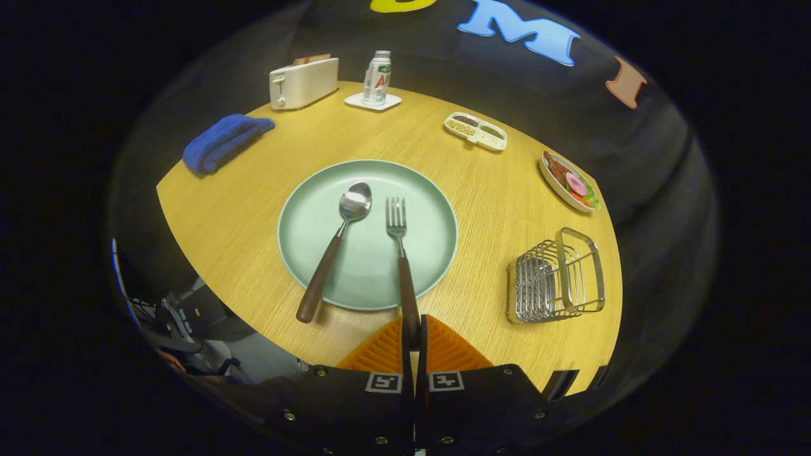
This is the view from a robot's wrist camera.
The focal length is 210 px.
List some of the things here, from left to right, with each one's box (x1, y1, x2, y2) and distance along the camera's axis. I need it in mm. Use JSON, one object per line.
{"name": "light green plate", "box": [277, 160, 458, 311], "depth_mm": 216}
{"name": "spoon with brown handle", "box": [297, 182, 372, 323], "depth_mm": 248}
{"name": "white divided tray", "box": [444, 111, 508, 151], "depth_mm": 411}
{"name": "bowl of food", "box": [539, 151, 601, 212], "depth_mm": 383}

